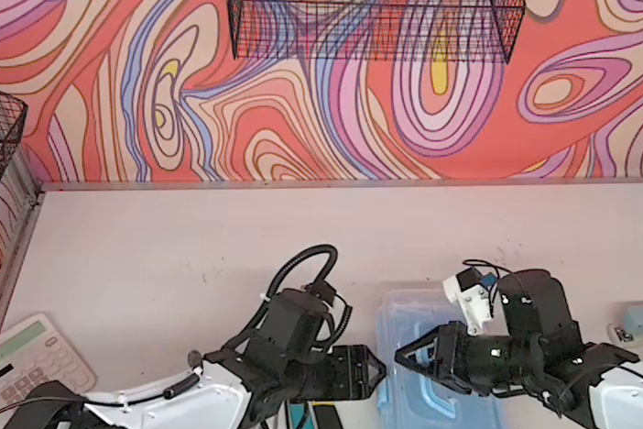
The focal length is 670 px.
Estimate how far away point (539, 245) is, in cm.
115.1
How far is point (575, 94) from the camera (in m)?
1.155
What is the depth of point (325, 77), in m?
1.117
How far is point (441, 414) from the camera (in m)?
0.813
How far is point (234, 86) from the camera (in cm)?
113.0
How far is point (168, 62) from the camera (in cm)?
109.2
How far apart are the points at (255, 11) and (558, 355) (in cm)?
68.2
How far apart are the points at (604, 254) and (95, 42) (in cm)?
90.5
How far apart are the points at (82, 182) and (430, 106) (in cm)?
66.4
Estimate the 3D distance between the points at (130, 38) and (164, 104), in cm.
13.1
